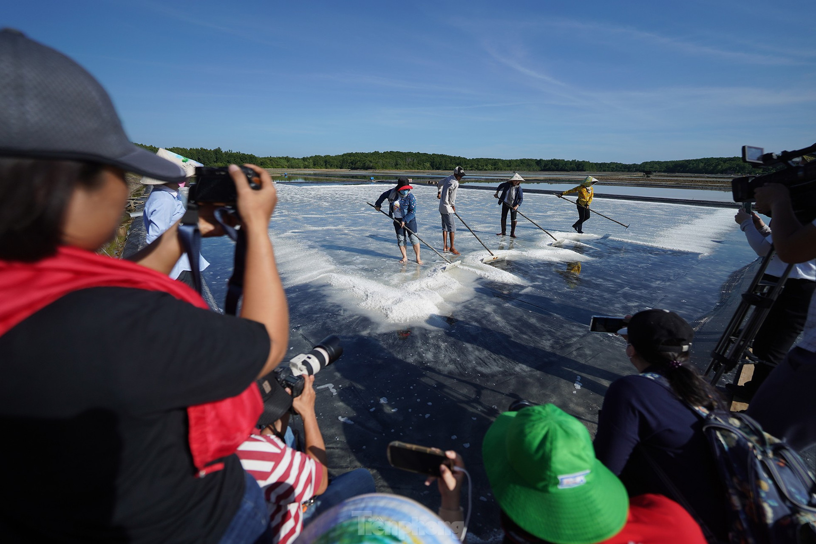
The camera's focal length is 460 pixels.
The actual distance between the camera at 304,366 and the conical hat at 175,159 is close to 1.7 m.
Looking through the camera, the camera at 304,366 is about 1.6 m away.
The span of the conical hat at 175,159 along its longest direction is 0.3 m.
